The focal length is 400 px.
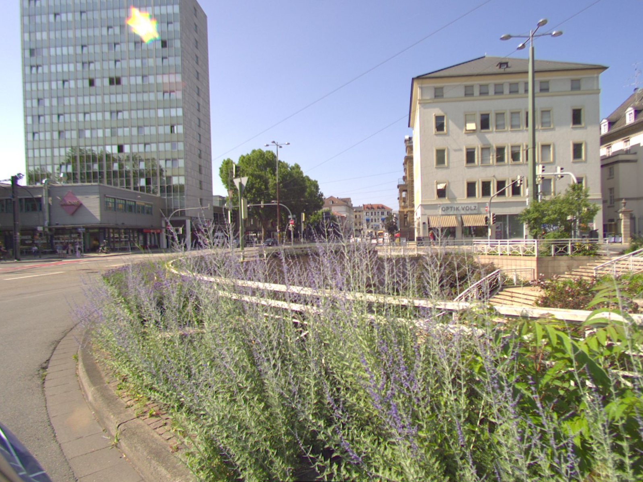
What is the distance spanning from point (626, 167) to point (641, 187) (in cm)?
281

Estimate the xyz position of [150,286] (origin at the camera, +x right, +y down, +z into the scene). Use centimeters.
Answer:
(-189, 48, 443)

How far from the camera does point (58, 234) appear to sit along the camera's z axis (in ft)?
193

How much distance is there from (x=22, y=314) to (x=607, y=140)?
65.1 metres

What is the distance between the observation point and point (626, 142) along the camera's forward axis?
50468 millimetres

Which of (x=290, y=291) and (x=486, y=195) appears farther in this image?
(x=486, y=195)

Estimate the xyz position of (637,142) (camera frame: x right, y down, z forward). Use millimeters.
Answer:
(38139, -11516, 48221)

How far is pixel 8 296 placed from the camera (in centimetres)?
1153

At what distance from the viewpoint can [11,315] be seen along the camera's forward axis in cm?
864

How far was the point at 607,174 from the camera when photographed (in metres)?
51.1

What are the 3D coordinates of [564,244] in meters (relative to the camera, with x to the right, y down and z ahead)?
(12.87, 0.19, 21.16)

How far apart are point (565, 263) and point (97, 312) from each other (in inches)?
847

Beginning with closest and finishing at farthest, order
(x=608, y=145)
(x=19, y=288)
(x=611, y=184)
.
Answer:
(x=19, y=288)
(x=611, y=184)
(x=608, y=145)

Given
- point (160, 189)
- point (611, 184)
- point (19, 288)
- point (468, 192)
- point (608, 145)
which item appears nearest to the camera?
point (19, 288)

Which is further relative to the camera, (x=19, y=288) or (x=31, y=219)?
(x=31, y=219)

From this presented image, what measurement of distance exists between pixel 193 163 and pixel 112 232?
2024cm

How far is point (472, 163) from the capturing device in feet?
162

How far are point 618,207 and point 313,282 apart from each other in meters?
46.8

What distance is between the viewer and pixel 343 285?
22.3 metres

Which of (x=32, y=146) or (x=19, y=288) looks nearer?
(x=19, y=288)

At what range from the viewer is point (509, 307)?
18.7 meters

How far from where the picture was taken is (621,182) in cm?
4867

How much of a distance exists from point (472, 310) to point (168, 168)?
59.5 m
